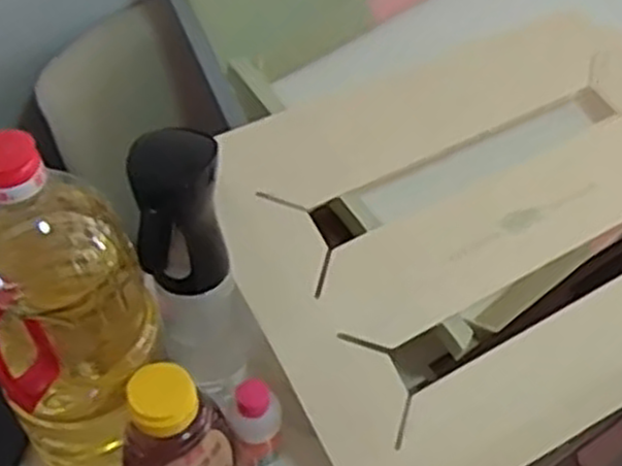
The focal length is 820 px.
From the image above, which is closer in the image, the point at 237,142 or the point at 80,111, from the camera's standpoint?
the point at 237,142

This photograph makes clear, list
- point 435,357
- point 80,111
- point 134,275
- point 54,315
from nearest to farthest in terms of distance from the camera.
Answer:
point 54,315
point 134,275
point 435,357
point 80,111

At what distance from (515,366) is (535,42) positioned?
0.953 ft

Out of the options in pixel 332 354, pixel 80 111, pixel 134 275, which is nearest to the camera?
pixel 134 275

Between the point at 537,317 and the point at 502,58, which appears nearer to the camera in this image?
the point at 537,317

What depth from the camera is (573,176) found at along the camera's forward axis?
650mm

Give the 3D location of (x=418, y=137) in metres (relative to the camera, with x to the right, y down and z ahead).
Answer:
(0.085, -0.075, 0.648)

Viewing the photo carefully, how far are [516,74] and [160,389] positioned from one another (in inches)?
15.93

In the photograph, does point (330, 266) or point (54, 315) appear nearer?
point (54, 315)

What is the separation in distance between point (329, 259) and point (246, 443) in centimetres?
14.4

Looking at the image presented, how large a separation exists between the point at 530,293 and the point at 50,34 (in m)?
0.533

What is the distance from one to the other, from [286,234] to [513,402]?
0.202 meters

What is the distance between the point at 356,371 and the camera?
1.877 feet

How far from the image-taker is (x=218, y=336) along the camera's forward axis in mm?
610

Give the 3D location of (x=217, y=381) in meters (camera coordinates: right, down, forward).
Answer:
(-0.073, 0.116, 0.630)

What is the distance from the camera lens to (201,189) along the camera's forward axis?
1.599ft

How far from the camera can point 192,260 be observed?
1.689ft

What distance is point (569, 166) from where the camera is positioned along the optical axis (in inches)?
25.77

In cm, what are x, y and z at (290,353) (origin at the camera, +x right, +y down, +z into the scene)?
(-1.5, 8.5, 57.2)

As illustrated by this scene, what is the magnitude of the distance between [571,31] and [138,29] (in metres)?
0.411

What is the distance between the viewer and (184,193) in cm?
48.6

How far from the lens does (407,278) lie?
1.934 feet

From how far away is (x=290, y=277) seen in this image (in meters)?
0.580
